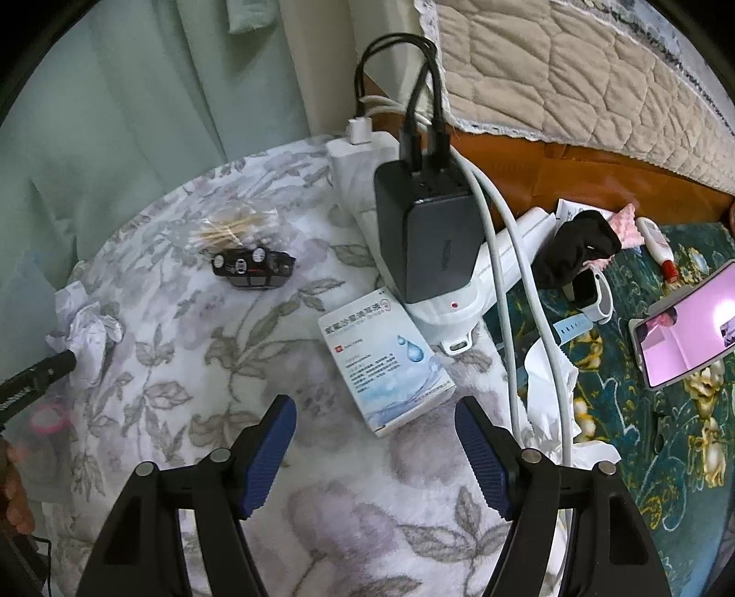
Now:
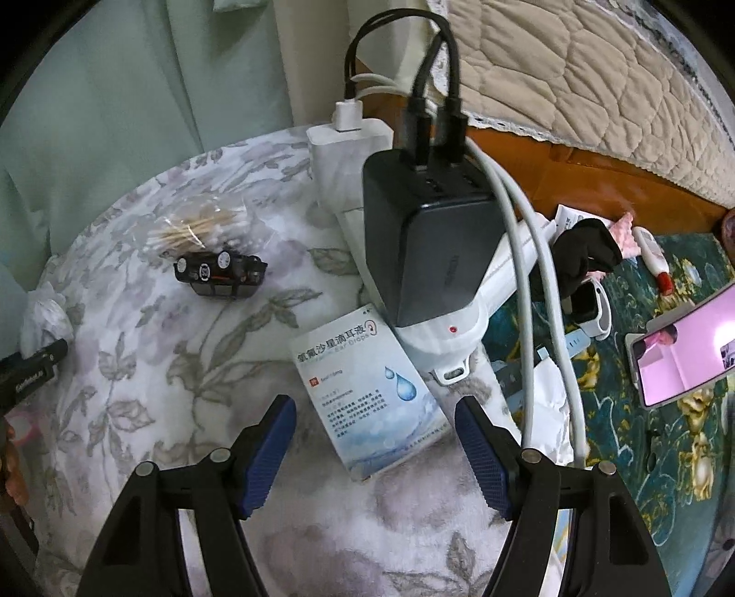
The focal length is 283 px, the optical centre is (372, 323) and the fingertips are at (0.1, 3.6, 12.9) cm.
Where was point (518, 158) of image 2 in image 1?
[515, 158]
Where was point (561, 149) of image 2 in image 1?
[555, 147]
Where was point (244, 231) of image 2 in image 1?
[275, 231]
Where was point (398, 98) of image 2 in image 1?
[399, 116]
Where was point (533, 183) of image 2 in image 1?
[530, 180]
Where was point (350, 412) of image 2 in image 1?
[368, 372]
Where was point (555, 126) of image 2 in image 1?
[546, 126]
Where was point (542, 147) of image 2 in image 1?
[536, 146]
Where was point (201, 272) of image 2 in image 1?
[237, 266]
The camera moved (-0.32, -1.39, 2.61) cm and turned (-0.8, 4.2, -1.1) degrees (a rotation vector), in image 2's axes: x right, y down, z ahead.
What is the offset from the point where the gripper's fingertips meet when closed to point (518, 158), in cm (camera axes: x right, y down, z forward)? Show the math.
Same point in image 1: (515, 158)
Lens distortion: large, but it has little effect on this depth
Without the rotation = (515, 158) rotated by (0.8, -4.2, 1.1) degrees = (494, 161)
Parallax in x = 494 − 518 = -24 px
Pixels from centre = 494 − 372 = 122 px
Depth = (focal length × move right − pixels from centre × move ahead) ÷ parallax = (283 × (-0.32) − 122 × 2.61) ÷ (-24) = (-90.56 − 318.42) ÷ (-24) = -408.98 ÷ (-24) = 17.0 cm
Right of the camera ≈ 11.3 cm
Down from the camera ≈ -12.8 cm
Offset = (right, down, depth) − fingertips = (11.3, -12.8, 17.0) − (0.1, 3.6, 12.9) = (11.2, -16.4, 4.1) cm
Is that point where the fingertips would close? no
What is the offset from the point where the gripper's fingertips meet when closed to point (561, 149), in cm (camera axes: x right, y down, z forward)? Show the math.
Same point in image 1: (555, 147)
Lens distortion: large, but it has little effect on this depth
Without the rotation = (555, 147) rotated by (0.8, -4.2, 1.1) degrees = (531, 153)
Parallax in x = 531 − 561 = -30 px
Pixels from centre = 531 − 372 = 159 px
Depth = (focal length × move right − pixels from centre × move ahead) ÷ parallax = (283 × (-0.32) − 159 × 2.61) ÷ (-30) = (-90.56 − 414.99) ÷ (-30) = -505.55 ÷ (-30) = 16.9 cm
Right of the camera ≈ 16.4 cm
Down from the camera ≈ -15.1 cm
Offset = (right, down, depth) − fingertips = (16.4, -15.1, 16.9) − (0.1, 3.6, 12.9) = (16.3, -18.7, 4.0) cm
Is that point where the fingertips would close? no
